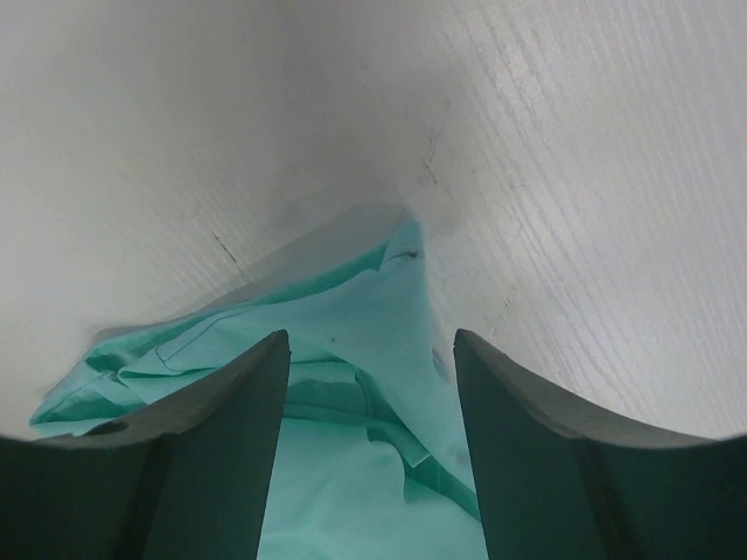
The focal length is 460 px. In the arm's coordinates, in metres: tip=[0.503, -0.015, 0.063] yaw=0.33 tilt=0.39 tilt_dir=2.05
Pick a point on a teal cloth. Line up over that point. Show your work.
Teal cloth: at (371, 483)
Spot straight below the gripper: (374, 308)
Gap right in the picture ≈ -0.001 m
Gap up in the picture ≈ -0.086 m
Picture right, in the arm's axes = (cos(yaw), sin(yaw)) = (cos(0.33), sin(0.33)) = (0.946, 0.324)
Picture up, in the arm's axes = (-sin(yaw), cos(yaw)) = (-0.324, 0.946)
Move = gap right × picture right + gap up × picture up = -0.001 × (0.946, 0.324) + (-0.086) × (-0.324, 0.946) = (0.027, -0.082) m
Goal = tip + move = (0.503, -0.015) + (0.027, -0.082) = (0.530, -0.097) m
Distance to move = √(0.027² + (-0.082)²) = 0.086 m
Lined up already (within 0.02 m)? 0.086 ≥ 0.02, so no
